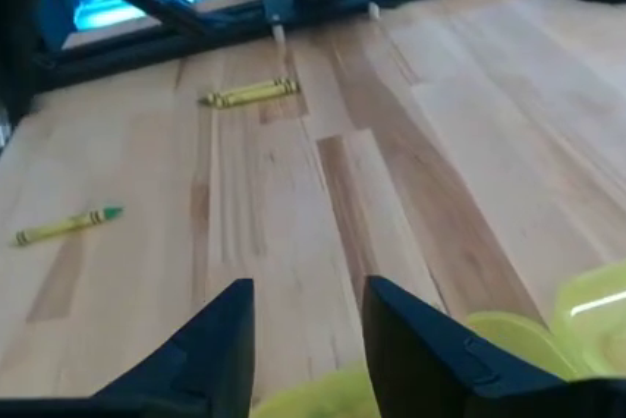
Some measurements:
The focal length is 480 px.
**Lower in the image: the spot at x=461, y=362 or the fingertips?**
The spot at x=461, y=362 is lower in the image.

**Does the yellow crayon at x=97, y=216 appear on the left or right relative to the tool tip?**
Should be left.

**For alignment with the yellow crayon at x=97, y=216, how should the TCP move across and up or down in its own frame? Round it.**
Move 14 cm to the left and 8 cm down.

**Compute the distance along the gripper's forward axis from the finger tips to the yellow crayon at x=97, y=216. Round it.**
Approx. 25 cm.

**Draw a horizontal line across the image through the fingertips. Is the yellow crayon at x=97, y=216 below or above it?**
In the image, the yellow crayon at x=97, y=216 is above the fingertips.

